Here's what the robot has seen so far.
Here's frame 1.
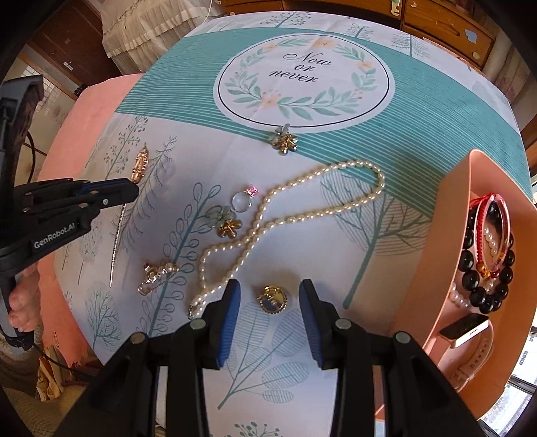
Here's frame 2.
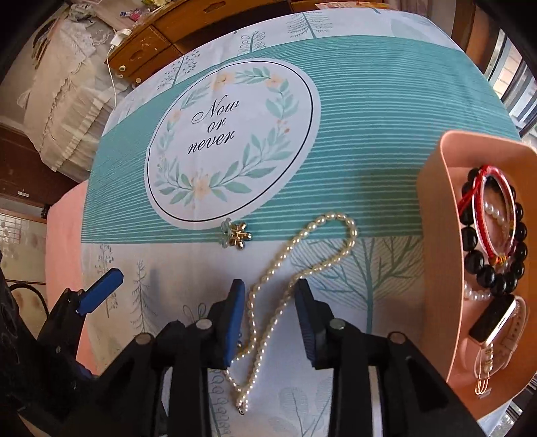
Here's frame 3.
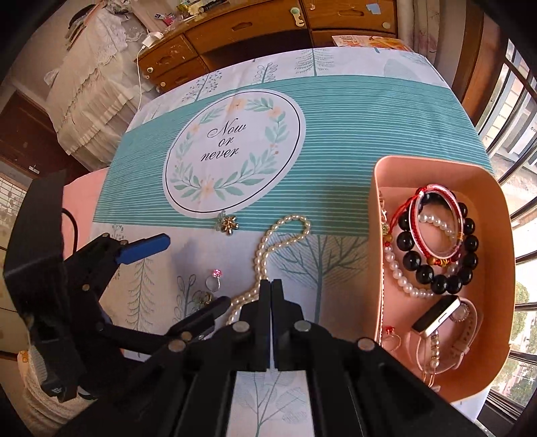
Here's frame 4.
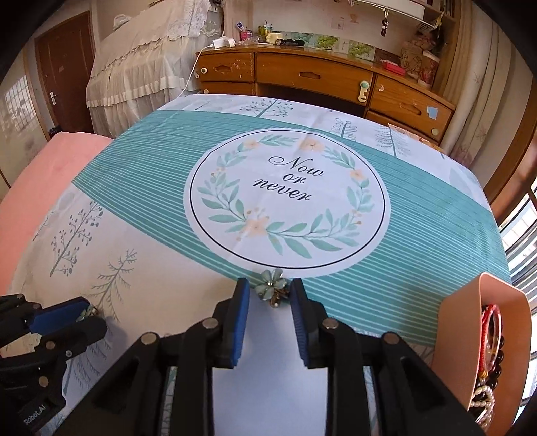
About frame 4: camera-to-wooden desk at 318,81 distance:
63.1 cm
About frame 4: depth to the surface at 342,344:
6.6 cm
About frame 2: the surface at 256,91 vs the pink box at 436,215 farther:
the surface at 256,91
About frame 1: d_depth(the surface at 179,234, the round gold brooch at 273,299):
2.9 cm
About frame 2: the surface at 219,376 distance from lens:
14.0 cm
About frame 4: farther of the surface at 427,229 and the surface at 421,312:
the surface at 427,229
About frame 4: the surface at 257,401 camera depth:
8.8 cm
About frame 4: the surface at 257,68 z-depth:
68.5 cm
